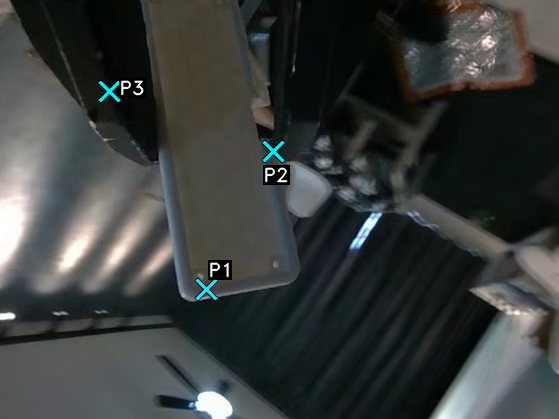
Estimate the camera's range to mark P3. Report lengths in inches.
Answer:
3.0 inches.
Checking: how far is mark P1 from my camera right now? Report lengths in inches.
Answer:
4.1 inches.
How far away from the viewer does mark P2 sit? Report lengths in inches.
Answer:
4.5 inches.
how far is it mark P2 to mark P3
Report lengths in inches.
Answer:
1.8 inches.
